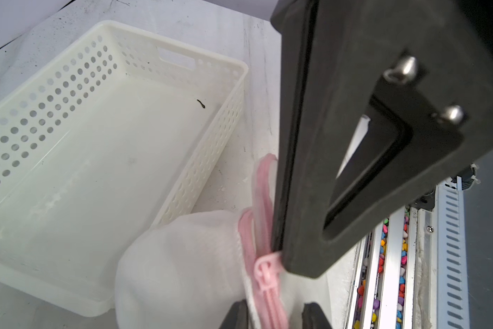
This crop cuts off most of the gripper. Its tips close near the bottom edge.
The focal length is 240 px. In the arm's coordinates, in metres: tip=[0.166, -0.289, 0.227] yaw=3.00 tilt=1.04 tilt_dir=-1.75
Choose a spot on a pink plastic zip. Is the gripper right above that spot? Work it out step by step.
Pink plastic zip: at (267, 270)
Where the gripper would land: (279, 315)
Gap right in the image ≈ -0.006 m
Gap up in the image ≈ 0.011 m
Image right, in the arm's axes = (cos(yaw), sin(yaw)) = (cos(3.00), sin(3.00)) = (-0.990, 0.141)
Image up, in the arm's axes = (-sin(yaw), cos(yaw)) = (-0.141, -0.990)
Move = gap right · image right + gap up · image up = -0.006 · (-0.990, 0.141) + 0.011 · (-0.141, -0.990) = (0.004, -0.012) m
Goal = tip + move = (0.166, -0.289) + (0.004, -0.012) = (0.170, -0.301) m
Length of the move = √(0.004² + (-0.012)²) = 0.013 m
Lined up (within 0.02 m)? 0.013 < 0.02, so yes
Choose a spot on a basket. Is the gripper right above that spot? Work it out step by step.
Basket: at (210, 148)
Where the gripper would land: (279, 315)
Gap right in the image ≈ -0.084 m
Gap up in the image ≈ 0.199 m
Image right, in the arm's axes = (cos(yaw), sin(yaw)) = (cos(3.00), sin(3.00)) = (-0.990, 0.141)
Image up, in the arm's axes = (-sin(yaw), cos(yaw)) = (-0.141, -0.990)
Move = gap right · image right + gap up · image up = -0.084 · (-0.990, 0.141) + 0.199 · (-0.141, -0.990) = (0.055, -0.209) m
Goal = tip + move = (0.166, -0.289) + (0.055, -0.209) = (0.221, -0.498) m
Length of the move = √(0.055² + (-0.209)²) = 0.216 m
Lined up (within 0.02 m)? 0.216 ≥ 0.02, so no
